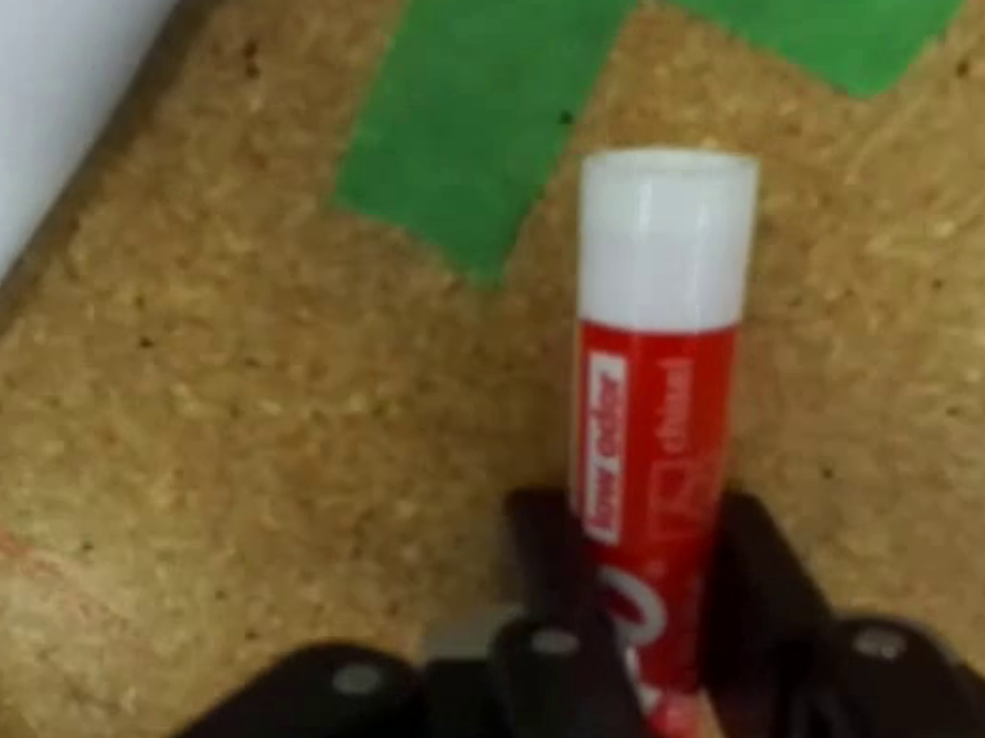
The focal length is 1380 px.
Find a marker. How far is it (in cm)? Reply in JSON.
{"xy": [660, 422], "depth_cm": 14.9}
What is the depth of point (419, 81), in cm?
15.0
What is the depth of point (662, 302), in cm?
14.5
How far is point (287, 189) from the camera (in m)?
0.155
